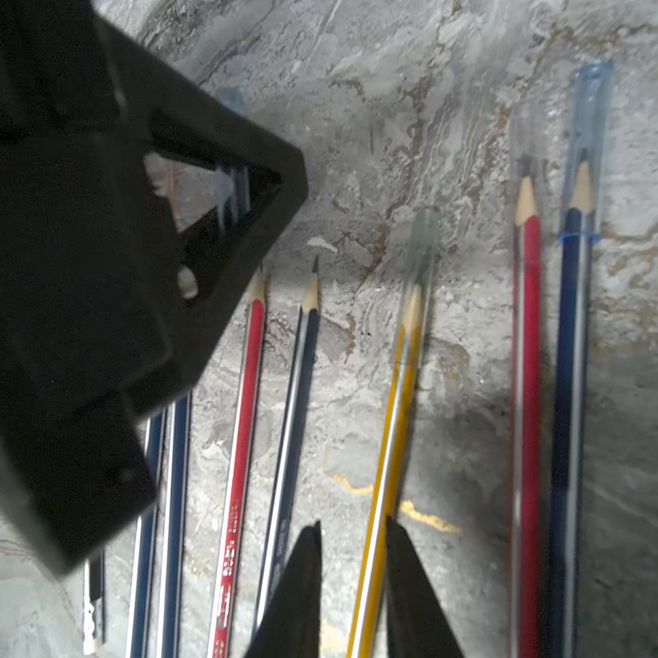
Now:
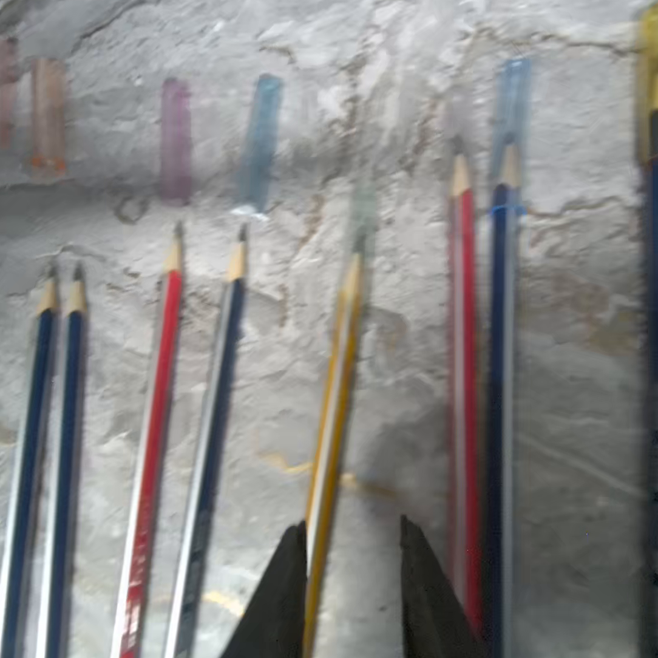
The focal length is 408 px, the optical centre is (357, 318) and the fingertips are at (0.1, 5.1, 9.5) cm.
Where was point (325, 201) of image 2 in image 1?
[390, 231]
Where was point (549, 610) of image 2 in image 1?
out of view
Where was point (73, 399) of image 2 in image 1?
[183, 407]
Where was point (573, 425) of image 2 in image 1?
[656, 482]
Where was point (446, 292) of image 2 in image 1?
[510, 325]
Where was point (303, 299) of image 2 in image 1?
[368, 328]
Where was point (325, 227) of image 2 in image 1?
[389, 257]
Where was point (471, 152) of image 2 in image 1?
[541, 172]
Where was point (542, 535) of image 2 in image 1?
[615, 598]
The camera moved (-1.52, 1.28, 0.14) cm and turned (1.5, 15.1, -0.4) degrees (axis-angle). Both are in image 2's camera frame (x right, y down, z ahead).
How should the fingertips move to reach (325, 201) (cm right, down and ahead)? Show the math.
Same point in image 1: (390, 231)
Lens distortion: small
With the camera's turn undone = (390, 231) rotated by (-1.5, -15.1, 0.4) degrees = (282, 241)
Disparity in x = 282 - 325 = -43 px
Pixels from centre = 282 - 357 = -75 px
Depth = (focal length × move right - pixels from centre × move ahead) / disparity = (408 × (-1.52) - (-75) × 0.14) / (-43) = (-620.16 - (-10.5)) / (-43) = -609.66 / (-43) = 14.2 cm
Right of the camera ≈ -1.1 cm
Down from the camera ≈ -3.8 cm
From the fingertips = (right, down, depth) - fingertips = (-1.1, -3.8, 14.2) - (0.1, 5.1, 9.5) = (-1.2, -8.9, 4.7) cm
Would the fingertips close on that exact spot? no
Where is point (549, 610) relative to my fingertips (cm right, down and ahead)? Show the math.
Same point in image 1: out of view, so can't triangulate
Depth by eye ≈ 10.6 cm
Right of the camera ≈ 5.0 cm
Down from the camera ≈ 7.1 cm
From the fingertips = (right, down, depth) - fingertips = (5.0, 7.1, 10.6) - (0.1, 5.1, 9.5) = (4.9, 2.0, 1.1) cm
Would the fingertips close on that exact spot? no
